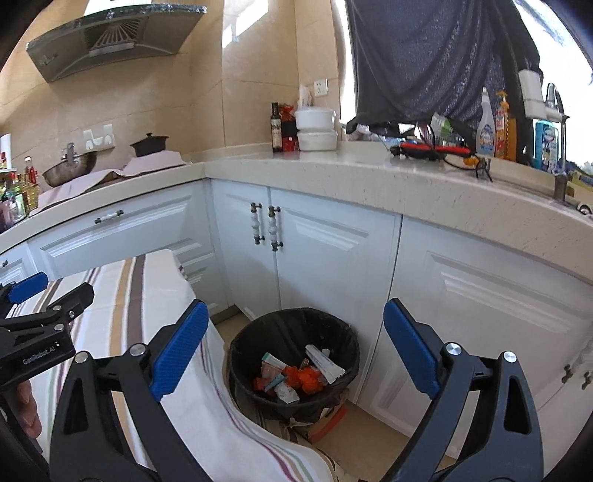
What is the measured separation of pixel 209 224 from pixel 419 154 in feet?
2.625

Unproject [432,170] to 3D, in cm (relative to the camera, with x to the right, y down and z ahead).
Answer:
(21.0, -10.6, 29.8)

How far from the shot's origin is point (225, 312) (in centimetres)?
106.8

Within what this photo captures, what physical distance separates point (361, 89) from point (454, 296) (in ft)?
3.268

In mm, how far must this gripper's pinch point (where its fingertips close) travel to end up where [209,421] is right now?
159

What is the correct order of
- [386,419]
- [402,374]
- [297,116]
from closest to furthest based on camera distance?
[402,374]
[386,419]
[297,116]

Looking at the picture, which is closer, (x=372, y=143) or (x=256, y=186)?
(x=256, y=186)

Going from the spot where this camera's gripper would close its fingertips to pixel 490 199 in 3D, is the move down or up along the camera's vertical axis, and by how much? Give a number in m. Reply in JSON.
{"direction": "up", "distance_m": 0.082}

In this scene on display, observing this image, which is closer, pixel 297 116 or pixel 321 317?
pixel 321 317

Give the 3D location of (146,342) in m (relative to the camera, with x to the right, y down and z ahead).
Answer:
(-0.199, 0.137, 0.233)

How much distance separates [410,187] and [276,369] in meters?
0.456

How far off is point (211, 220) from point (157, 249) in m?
0.255

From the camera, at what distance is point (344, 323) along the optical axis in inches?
19.19

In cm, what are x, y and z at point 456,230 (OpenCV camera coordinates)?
(21.8, -1.3, 25.6)

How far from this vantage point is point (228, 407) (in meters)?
0.234

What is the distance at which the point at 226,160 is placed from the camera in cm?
63.5

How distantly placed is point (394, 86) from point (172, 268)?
3.374ft

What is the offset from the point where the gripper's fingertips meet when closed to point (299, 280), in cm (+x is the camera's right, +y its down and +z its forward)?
(0.6, 7.1, 45.6)

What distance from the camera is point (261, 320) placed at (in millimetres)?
525

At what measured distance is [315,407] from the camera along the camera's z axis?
0.329 metres

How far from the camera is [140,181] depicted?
63.1 cm

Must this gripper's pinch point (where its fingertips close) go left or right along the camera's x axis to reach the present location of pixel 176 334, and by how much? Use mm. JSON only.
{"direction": "left", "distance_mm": 51}

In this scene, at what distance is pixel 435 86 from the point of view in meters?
0.616

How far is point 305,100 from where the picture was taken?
966 millimetres

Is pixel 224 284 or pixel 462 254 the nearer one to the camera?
pixel 462 254

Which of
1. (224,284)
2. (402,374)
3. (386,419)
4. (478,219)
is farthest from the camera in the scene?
(224,284)

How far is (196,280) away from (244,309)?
0.833 feet
